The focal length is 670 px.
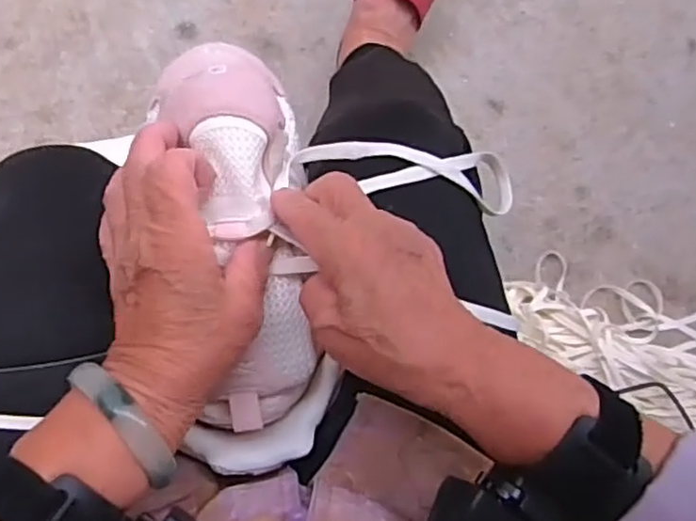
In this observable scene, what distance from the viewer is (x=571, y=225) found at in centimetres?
82.5

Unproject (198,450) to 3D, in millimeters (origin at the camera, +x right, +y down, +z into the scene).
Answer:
(-84, 106, 371)

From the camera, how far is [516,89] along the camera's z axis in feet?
2.70

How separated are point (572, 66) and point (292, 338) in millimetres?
628

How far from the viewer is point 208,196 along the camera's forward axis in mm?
346

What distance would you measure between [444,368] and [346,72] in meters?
0.40

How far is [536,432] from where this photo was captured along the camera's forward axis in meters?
0.27

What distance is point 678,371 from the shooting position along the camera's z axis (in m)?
0.80

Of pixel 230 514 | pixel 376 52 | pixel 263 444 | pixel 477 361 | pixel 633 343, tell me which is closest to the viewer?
pixel 477 361

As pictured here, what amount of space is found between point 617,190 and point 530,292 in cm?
18.0

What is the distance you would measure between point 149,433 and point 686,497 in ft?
0.72

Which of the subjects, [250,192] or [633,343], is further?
[633,343]

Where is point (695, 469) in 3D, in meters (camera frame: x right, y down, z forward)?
(0.138, 0.083, 0.270)

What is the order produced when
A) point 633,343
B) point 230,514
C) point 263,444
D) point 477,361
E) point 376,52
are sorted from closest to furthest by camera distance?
point 477,361 → point 230,514 → point 263,444 → point 376,52 → point 633,343

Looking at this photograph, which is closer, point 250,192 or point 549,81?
point 250,192

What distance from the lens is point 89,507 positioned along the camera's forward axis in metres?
0.27

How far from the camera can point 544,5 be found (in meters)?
0.84

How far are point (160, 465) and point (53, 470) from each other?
0.04 m

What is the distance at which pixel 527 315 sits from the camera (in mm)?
758

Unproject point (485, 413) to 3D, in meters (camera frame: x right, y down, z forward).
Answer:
(0.057, 0.063, 0.279)

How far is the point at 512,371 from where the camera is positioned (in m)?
0.28

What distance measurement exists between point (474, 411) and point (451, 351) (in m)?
0.03
